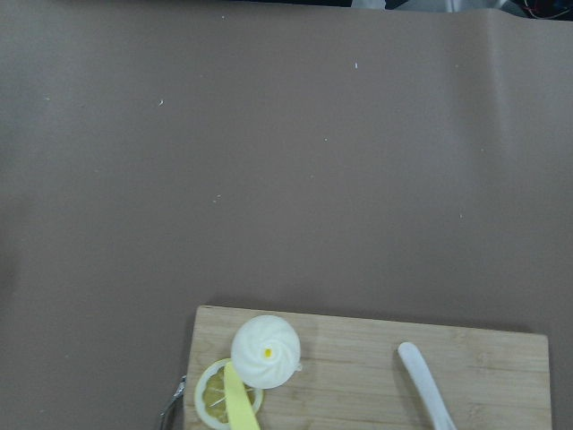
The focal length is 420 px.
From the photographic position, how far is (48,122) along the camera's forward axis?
1.410 feet

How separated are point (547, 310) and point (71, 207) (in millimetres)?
479

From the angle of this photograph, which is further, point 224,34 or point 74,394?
point 224,34

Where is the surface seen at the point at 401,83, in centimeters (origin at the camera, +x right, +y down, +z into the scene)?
(12.6, -14.7, 45.8)

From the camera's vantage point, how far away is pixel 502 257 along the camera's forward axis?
41.8 centimetres

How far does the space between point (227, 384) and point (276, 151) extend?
0.23 metres

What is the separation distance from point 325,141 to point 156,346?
0.856ft

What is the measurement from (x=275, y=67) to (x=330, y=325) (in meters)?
0.28

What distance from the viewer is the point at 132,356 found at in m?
0.38

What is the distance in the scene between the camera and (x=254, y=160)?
1.411 feet

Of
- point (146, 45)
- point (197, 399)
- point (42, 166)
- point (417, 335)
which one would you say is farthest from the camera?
point (146, 45)

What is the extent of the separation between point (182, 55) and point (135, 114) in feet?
0.27

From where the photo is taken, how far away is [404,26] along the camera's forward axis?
474 mm

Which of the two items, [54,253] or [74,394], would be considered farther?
[54,253]

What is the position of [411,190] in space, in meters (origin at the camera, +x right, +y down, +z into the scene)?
(0.128, -0.028, 0.430)

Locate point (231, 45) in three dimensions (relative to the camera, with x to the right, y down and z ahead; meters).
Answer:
(-0.061, -0.190, 0.459)

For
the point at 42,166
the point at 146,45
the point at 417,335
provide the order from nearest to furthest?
1. the point at 417,335
2. the point at 42,166
3. the point at 146,45

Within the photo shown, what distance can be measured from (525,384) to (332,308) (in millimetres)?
184

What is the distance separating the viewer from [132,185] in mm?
418

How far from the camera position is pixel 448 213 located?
1.397 feet

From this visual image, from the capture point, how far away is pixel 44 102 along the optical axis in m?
0.43

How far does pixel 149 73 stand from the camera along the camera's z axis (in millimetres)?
447

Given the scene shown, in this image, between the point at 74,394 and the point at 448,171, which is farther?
the point at 448,171
